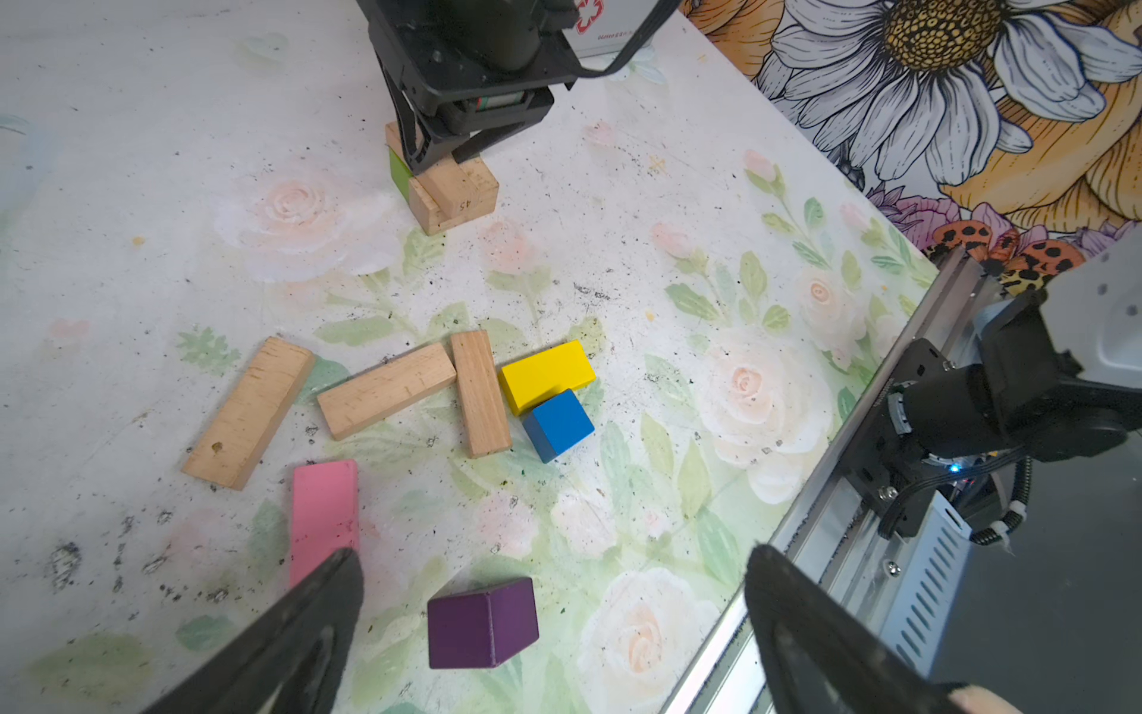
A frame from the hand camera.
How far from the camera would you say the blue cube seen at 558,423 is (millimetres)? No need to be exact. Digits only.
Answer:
243
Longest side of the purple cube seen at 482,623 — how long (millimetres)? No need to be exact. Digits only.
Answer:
57
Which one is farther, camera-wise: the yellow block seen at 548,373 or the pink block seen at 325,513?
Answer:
yellow block
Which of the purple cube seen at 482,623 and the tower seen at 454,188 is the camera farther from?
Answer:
tower
